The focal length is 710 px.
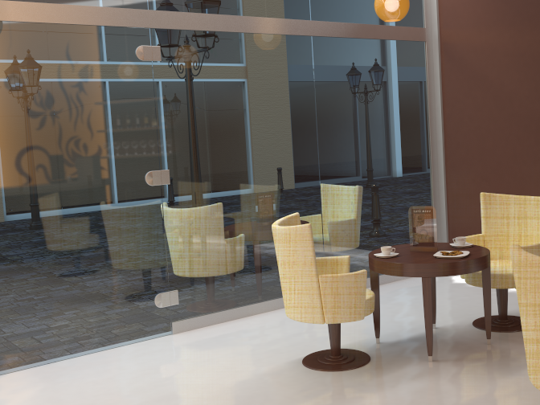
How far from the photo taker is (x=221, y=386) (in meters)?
4.63

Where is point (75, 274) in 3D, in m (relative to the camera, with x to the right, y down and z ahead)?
(-1.46, 0.54, 5.49)

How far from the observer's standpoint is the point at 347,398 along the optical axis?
4252 millimetres

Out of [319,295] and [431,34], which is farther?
[431,34]

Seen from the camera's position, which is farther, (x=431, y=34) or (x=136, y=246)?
(x=431, y=34)

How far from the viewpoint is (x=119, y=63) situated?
561 cm

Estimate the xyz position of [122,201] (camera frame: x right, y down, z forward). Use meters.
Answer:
(-1.15, -0.01, 5.68)

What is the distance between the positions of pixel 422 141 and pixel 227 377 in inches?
150

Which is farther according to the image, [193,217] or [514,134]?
[514,134]

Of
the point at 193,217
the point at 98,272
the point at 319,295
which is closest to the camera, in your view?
the point at 319,295

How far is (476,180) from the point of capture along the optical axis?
730cm

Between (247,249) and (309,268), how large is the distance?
5.98ft

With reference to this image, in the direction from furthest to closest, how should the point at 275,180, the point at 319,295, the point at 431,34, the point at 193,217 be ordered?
the point at 431,34 > the point at 275,180 > the point at 193,217 > the point at 319,295

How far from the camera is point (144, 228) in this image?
5793 mm

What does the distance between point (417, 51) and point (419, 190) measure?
1.48 metres

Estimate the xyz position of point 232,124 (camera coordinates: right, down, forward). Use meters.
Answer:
(-0.32, -0.67, 6.21)

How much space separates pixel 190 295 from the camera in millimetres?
6051

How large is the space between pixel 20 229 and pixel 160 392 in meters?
1.62

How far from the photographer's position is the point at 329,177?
685 centimetres

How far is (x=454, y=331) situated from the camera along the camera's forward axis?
17.9 ft

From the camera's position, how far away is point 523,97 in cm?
671

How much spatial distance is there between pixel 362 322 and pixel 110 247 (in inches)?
83.6

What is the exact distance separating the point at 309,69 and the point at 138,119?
5.88 ft
